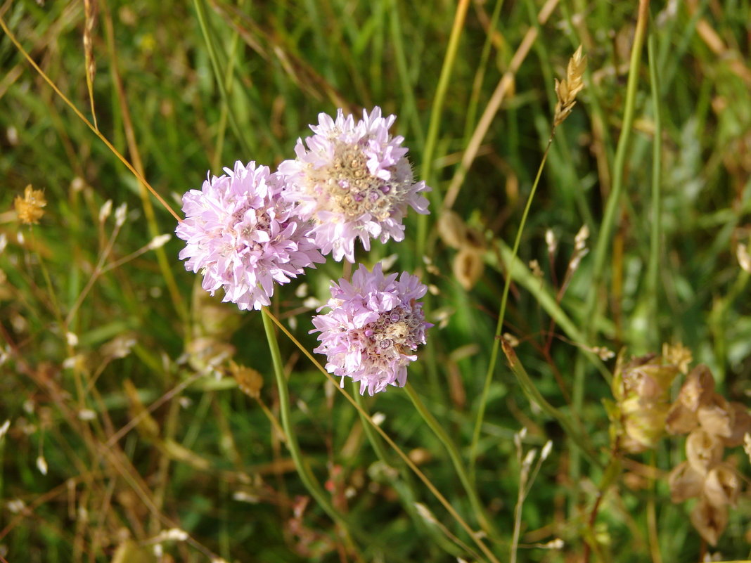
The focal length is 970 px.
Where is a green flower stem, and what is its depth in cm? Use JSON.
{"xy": [503, 315], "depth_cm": 16.5}
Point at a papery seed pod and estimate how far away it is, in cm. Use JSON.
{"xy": [642, 400], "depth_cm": 16.7}
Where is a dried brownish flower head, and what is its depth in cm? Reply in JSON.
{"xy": [569, 86], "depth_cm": 14.1}
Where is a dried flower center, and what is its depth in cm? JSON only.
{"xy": [351, 185], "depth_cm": 13.0}
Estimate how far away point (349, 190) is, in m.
0.130
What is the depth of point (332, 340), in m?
0.136
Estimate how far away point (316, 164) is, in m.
0.131
